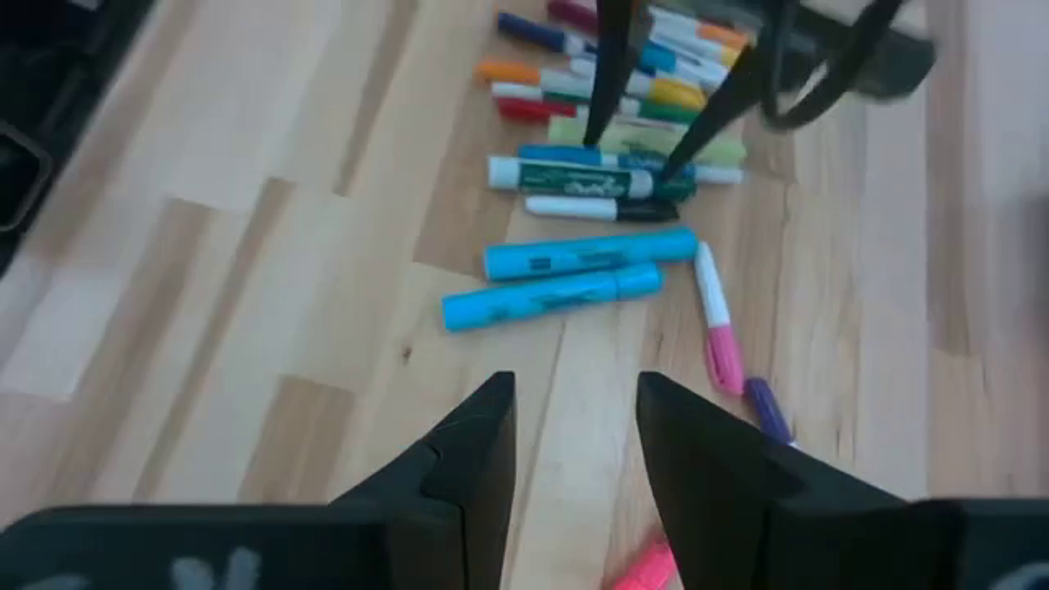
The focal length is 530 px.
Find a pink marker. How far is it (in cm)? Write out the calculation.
Location: (723, 349)
Opposite edges: (700, 243), (730, 392)
Span in the image = sqrt((730 - 700)^2 + (392 - 243)^2) = 152 px
True span ≈ 8.6 cm
Distance = focal length * true span / span in the image = 530 * 8.6 / 152 = 30.0 cm
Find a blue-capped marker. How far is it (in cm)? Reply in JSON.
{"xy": [518, 27], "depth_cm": 33.3}
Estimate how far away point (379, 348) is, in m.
0.27
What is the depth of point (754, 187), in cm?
33.3
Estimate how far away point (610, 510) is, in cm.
26.8
